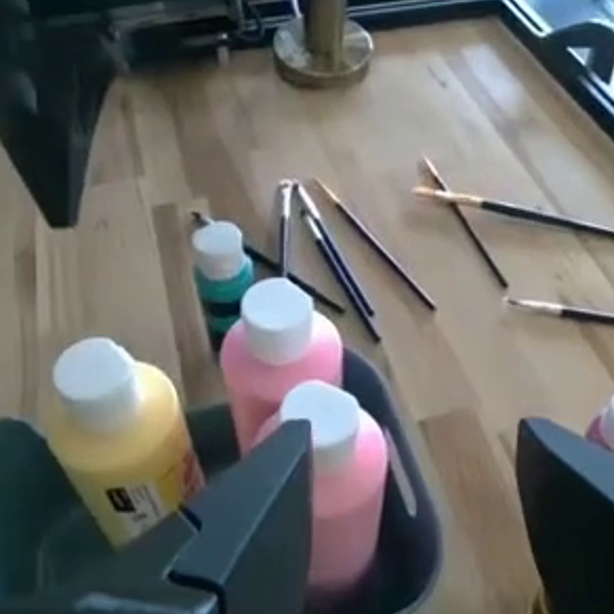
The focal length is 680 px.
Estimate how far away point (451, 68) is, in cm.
68.5
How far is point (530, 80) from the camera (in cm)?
67.4
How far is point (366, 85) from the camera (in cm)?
66.1
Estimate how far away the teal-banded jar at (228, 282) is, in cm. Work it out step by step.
Real size: about 3.1 cm
Opposite edges: (199, 290), (252, 276)
Apparent size = sqrt((252 - 199)^2 + (290 - 276)^2) = 55 px
Depth = focal length * real size / apparent size = 680 * 3.1 / 55 = 38.3 cm
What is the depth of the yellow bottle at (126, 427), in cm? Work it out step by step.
Real size: about 4.7 cm
Opposite edges: (64, 466), (178, 395)
Apparent size = sqrt((178 - 64)^2 + (466 - 395)^2) = 134 px
Depth = focal length * real size / apparent size = 680 * 4.7 / 134 = 23.9 cm
